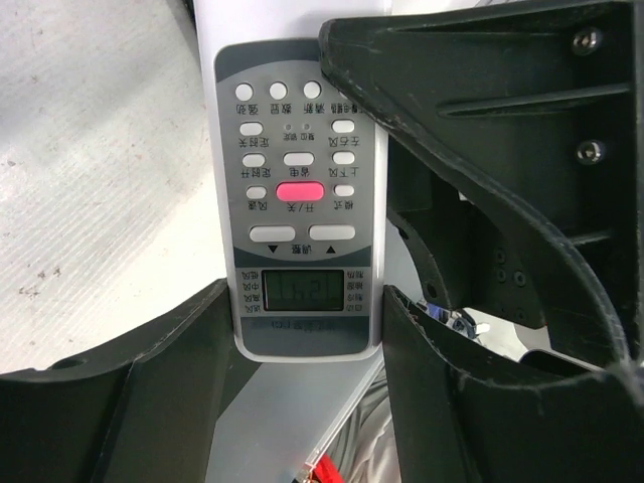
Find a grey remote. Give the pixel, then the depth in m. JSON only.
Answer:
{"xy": [300, 201], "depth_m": 0.121}

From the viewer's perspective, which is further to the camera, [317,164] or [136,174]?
[136,174]

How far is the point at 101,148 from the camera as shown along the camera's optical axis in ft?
0.687

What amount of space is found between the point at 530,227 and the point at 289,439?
0.599 meters

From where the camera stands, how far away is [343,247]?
126mm

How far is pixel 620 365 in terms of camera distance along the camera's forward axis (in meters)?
0.106

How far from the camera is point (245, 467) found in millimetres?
527

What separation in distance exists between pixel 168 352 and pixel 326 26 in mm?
86

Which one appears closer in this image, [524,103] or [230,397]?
[524,103]

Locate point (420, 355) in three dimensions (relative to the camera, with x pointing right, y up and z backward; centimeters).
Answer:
(2.2, -2.4, -8.7)

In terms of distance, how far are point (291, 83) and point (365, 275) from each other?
6.3 centimetres

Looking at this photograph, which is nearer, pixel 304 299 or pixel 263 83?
pixel 263 83

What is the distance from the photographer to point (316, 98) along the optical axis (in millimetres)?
111

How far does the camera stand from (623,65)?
0.099m

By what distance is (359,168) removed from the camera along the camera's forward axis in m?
0.118

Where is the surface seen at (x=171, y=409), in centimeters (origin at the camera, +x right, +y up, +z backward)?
(-3.2, -3.6, -8.6)

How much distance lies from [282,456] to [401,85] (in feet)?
2.104

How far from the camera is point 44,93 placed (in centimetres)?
17.9
